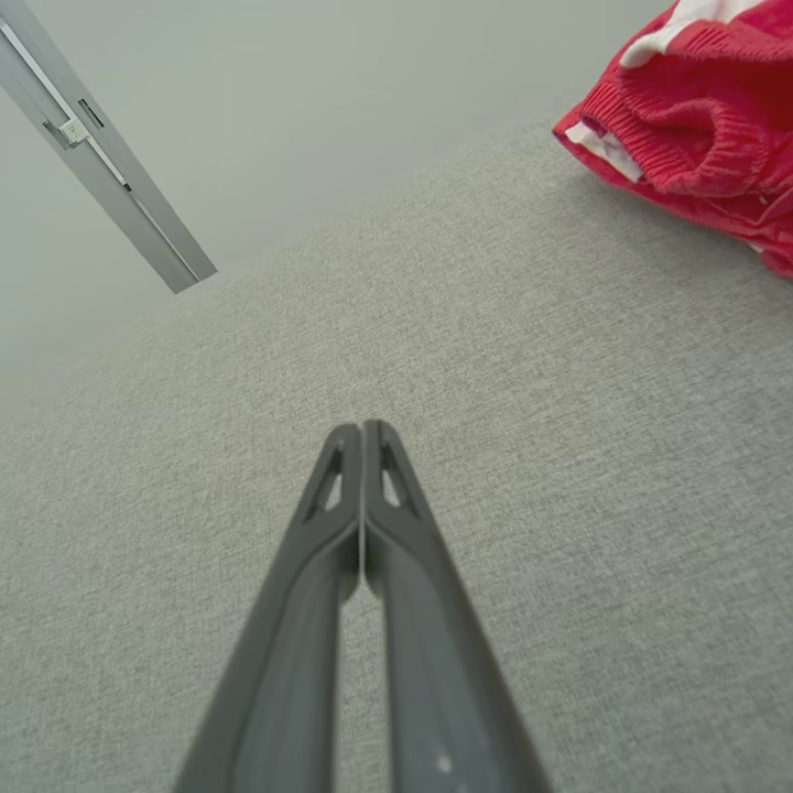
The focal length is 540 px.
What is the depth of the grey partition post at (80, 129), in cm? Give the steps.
Physical size ≈ 7.7 cm
Opposite edges: (56, 150), (104, 111)
Size in the image = √((104 − 56)² + (150 − 111)²) = 62 px
Depth = focal length × physical size ÷ size in the image = 540 × 7.7 ÷ 62 = 67.1 cm
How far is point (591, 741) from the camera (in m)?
0.13
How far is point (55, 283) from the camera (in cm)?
75.6
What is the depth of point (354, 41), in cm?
62.0
